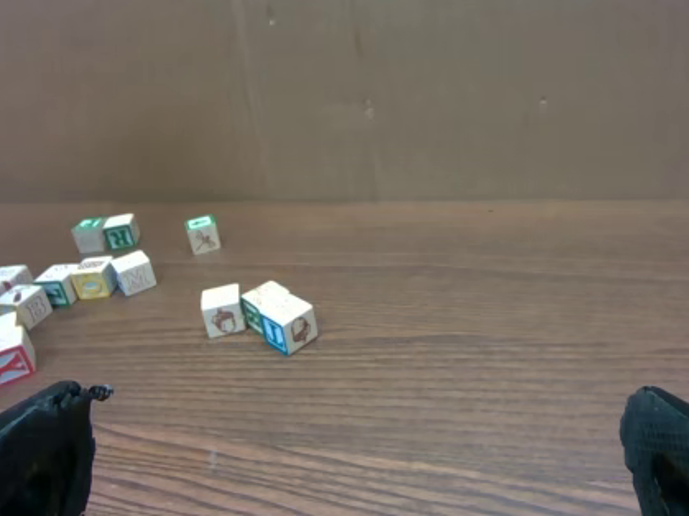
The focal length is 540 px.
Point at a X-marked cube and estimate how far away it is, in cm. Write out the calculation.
Position in the image: (25, 301)
Opposite edges: (11, 289), (39, 321)
Span in pixels = √((39 − 11)² + (321 − 289)²) = 43 px
Actual span ≈ 3.8 cm
Distance from the camera = focal length × actual span / span in pixels = 540 × 3.8 / 43 = 47.7 cm
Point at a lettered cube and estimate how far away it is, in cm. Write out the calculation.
Position in the image: (96, 271)
Opposite edges: (73, 280), (114, 275)
Span in pixels = √((114 − 73)² + (280 − 275)²) = 41 px
Actual span ≈ 3.8 cm
Distance from the camera = focal length × actual span / span in pixels = 540 × 3.8 / 41 = 50.0 cm
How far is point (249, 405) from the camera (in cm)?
36.3
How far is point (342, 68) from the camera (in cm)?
60.2
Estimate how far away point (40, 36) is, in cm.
69.2
